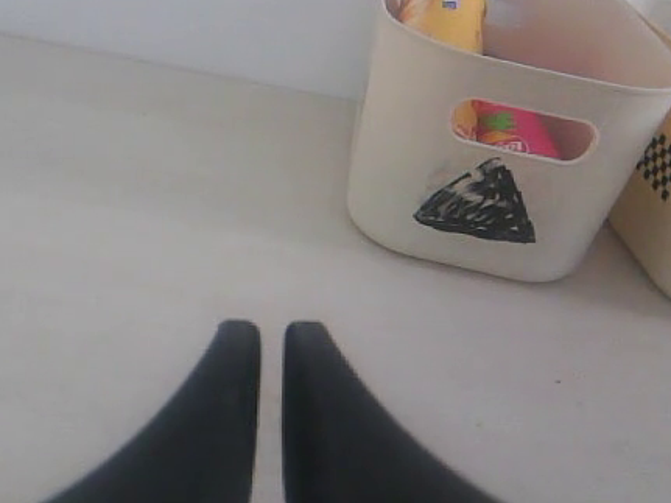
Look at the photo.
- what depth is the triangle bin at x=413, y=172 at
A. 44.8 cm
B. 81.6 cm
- A. 44.8 cm
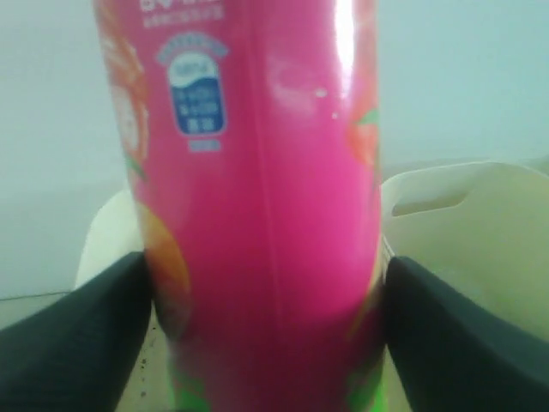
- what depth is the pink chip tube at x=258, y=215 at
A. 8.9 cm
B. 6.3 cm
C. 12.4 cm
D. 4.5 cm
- A. 8.9 cm
